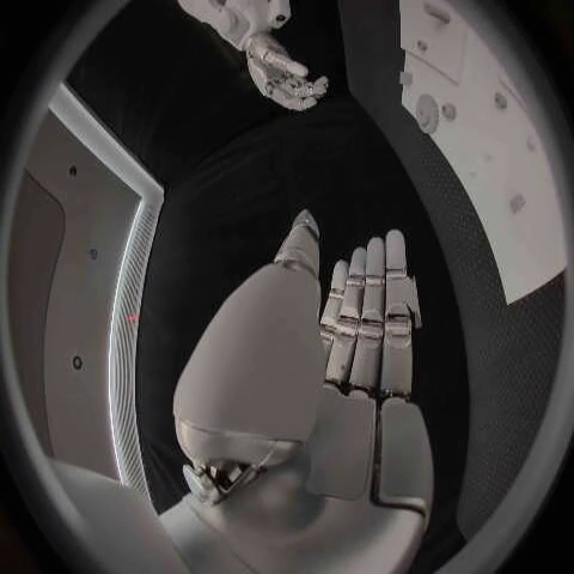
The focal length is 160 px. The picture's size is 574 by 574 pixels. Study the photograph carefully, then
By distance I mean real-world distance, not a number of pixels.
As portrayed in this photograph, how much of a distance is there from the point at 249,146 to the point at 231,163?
0.162 metres

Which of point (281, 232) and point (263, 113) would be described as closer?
point (281, 232)

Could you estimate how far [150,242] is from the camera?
3.496 feet

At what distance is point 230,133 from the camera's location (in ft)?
3.401

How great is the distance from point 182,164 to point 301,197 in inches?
48.91

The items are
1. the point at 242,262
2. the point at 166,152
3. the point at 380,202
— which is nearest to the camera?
the point at 380,202

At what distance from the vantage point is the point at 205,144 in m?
1.056

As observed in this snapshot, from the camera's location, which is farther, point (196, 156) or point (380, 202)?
point (196, 156)

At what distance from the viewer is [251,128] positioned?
1044 millimetres

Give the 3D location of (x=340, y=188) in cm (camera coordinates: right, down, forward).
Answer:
(23.3, -36.4, 68.2)

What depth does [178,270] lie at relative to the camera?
0.897 meters

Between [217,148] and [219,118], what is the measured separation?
229 mm

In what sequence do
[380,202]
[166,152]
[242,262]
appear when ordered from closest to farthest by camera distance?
[380,202] < [242,262] < [166,152]

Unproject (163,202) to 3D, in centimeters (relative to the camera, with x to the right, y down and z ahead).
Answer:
(-122.1, -65.0, 121.5)

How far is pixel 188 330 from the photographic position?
2.499 ft

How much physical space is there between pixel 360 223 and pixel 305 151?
1.635ft

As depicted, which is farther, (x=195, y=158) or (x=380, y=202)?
(x=195, y=158)

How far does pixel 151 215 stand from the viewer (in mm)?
1097

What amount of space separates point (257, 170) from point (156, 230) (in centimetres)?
103.7

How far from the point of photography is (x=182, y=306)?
813 millimetres

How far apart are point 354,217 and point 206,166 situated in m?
1.224

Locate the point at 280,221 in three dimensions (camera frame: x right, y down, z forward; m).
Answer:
(-0.044, -0.241, 0.735)

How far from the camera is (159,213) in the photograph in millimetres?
1172
